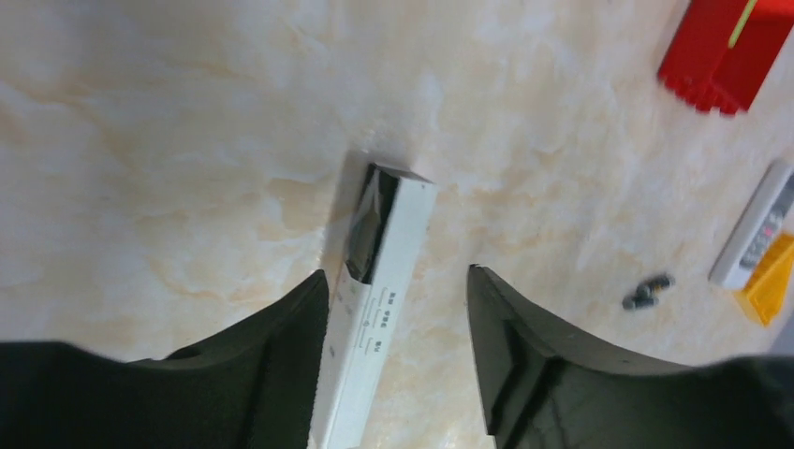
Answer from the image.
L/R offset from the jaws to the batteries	right 22 cm
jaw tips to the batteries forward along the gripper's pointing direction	11 cm
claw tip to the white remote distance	4 cm
